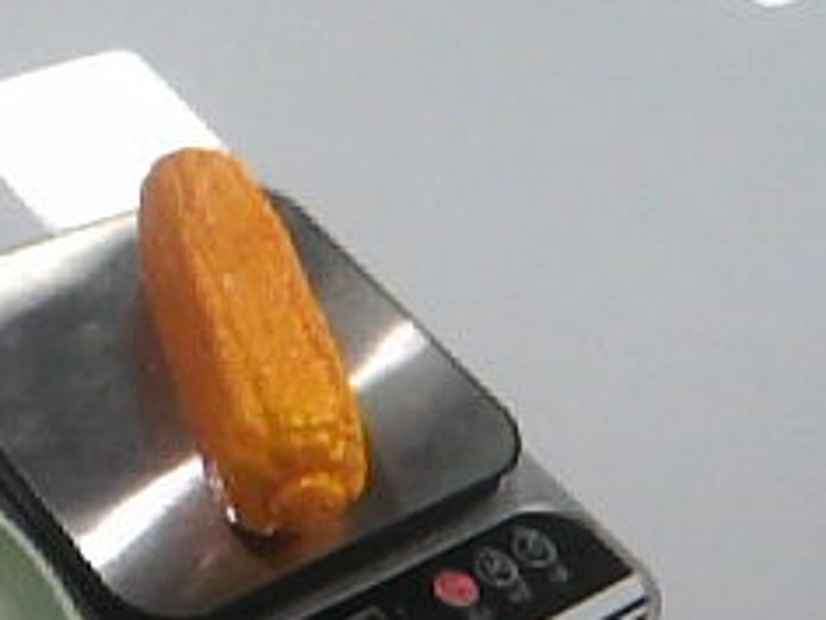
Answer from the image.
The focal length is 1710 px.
the corn located at column 267, row 401 span across: 1.6 inches
depth to the corn located at column 267, row 401: 16.5 inches
